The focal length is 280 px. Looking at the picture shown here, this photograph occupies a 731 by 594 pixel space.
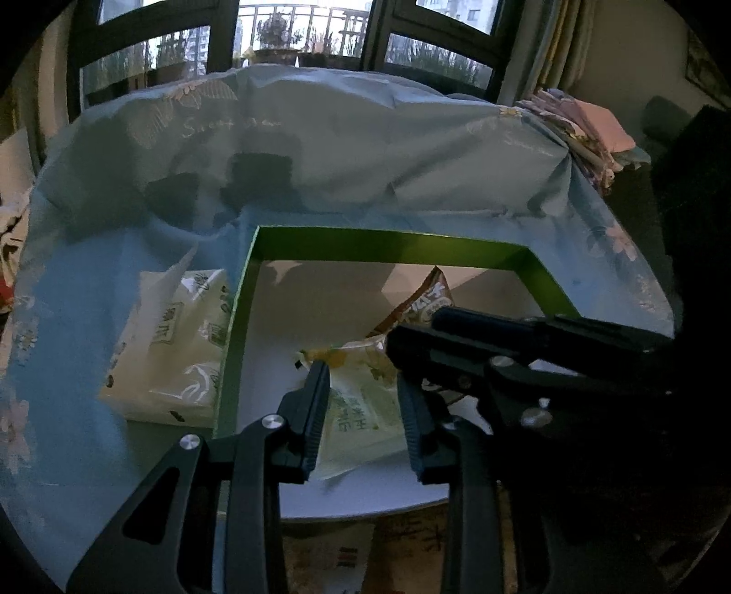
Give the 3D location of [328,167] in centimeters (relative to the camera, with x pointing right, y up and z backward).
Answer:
(-5.4, 19.4, -37.6)

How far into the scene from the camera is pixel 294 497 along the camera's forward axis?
0.13 m

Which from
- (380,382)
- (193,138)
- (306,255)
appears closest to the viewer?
(380,382)

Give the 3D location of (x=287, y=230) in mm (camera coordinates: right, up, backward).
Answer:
(-61, 54, -210)

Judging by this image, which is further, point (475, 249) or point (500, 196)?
point (500, 196)

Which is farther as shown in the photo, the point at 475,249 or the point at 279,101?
the point at 279,101

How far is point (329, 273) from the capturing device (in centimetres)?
23.3

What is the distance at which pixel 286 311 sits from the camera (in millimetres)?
210

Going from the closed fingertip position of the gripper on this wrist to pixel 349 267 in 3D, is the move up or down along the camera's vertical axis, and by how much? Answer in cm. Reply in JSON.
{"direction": "up", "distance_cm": 6.2}

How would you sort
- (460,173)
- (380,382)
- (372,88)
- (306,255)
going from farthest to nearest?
(460,173) → (372,88) → (306,255) → (380,382)

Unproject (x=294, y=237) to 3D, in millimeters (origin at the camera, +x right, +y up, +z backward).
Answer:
(-57, 50, -216)

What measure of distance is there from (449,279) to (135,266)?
0.34m

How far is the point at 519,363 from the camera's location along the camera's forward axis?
77 mm

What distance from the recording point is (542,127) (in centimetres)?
45.8

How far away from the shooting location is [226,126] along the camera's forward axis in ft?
1.00

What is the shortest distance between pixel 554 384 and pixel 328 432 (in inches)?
5.37

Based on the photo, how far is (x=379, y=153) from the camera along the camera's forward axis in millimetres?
390

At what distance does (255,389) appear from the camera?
0.17 meters

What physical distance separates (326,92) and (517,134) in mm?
391

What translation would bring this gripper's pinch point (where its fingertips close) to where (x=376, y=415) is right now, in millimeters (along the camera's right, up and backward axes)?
(7, -37, -33)

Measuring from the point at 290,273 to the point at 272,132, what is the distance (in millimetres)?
251

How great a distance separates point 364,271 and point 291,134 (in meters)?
0.26

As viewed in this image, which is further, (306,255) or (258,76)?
(258,76)

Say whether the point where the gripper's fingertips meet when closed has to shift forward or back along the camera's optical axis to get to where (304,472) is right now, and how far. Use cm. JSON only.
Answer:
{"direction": "back", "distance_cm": 6.5}

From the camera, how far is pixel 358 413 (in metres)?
0.16

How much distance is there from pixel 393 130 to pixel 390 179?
3.25 inches

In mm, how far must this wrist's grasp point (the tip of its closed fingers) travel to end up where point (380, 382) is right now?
43
